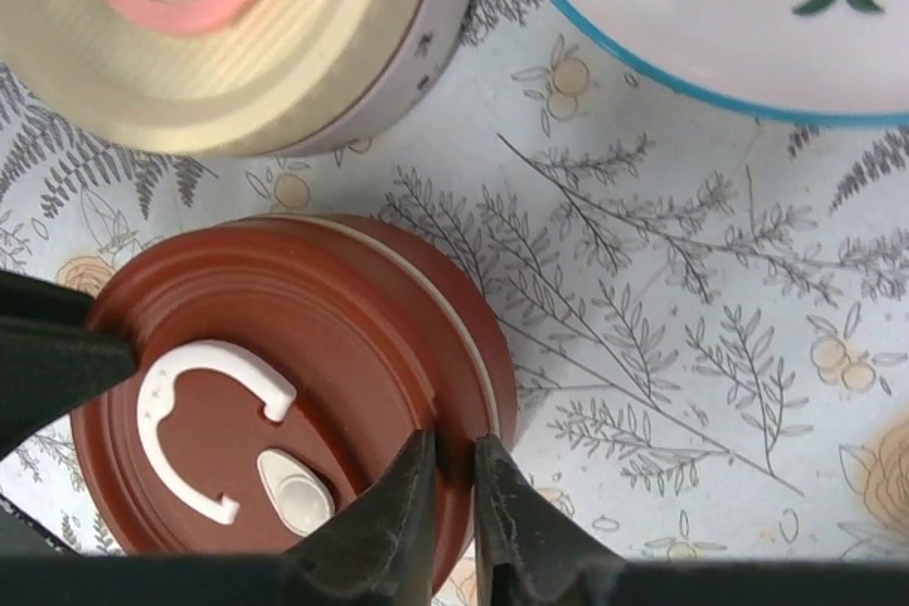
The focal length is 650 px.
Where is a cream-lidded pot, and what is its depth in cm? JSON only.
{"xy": [248, 78], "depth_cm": 14.0}
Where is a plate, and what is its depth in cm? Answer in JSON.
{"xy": [799, 60], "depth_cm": 15.1}
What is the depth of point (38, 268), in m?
0.250
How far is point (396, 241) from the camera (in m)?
0.176
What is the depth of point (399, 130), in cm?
19.6
